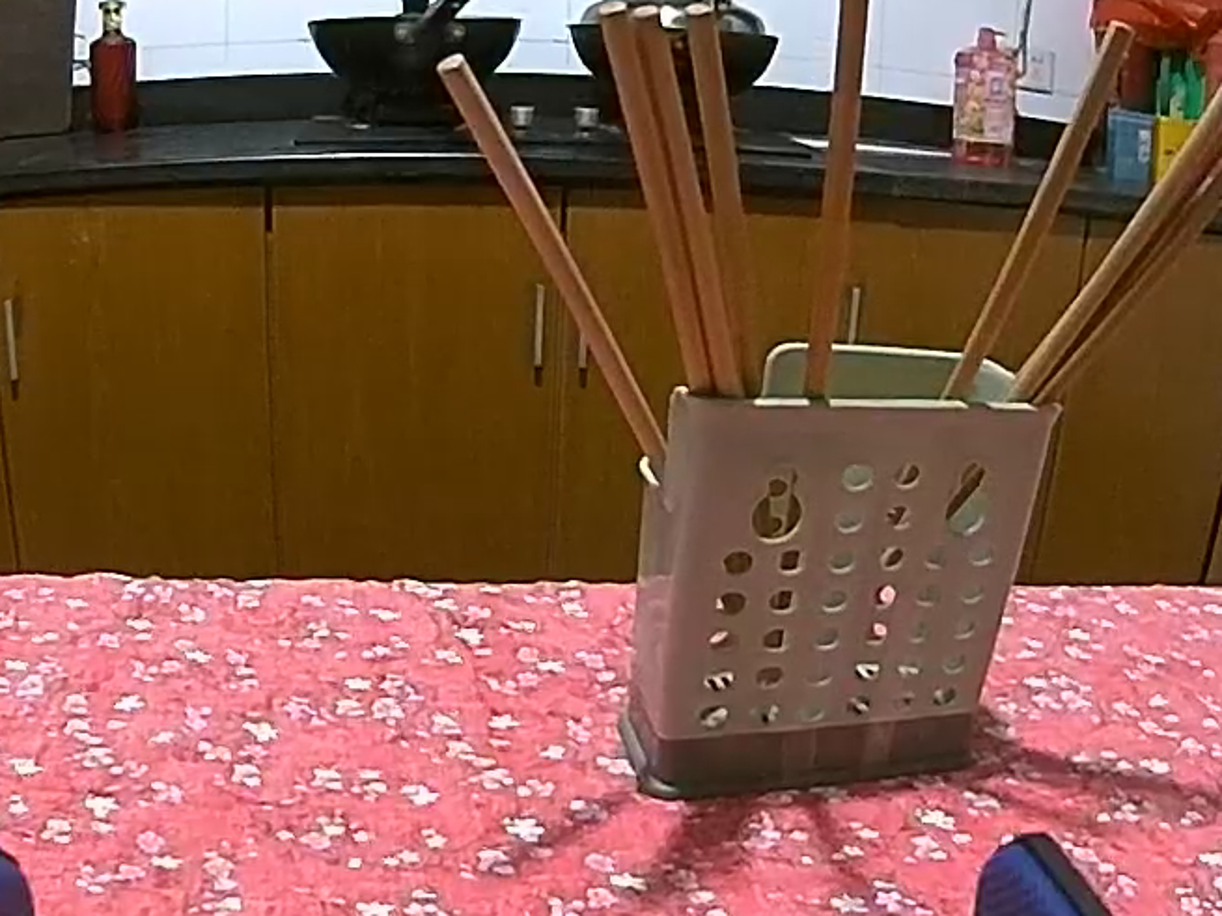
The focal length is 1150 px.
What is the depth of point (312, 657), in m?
0.466
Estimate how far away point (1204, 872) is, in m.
0.337
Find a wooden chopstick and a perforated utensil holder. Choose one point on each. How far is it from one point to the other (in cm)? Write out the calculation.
Wooden chopstick: pixel (569, 282), depth: about 30.9 cm
Perforated utensil holder: pixel (829, 560), depth: about 36.1 cm
Offset in the image plane: about 11.6 cm
Depth offset = 36.1 - 30.9 = 5.2 cm
Distance = sqrt(offset in the image plane^2 + depth offset^2) = sqrt(11.6^2 + 5.2^2) = 12.7 cm
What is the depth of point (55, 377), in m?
1.442
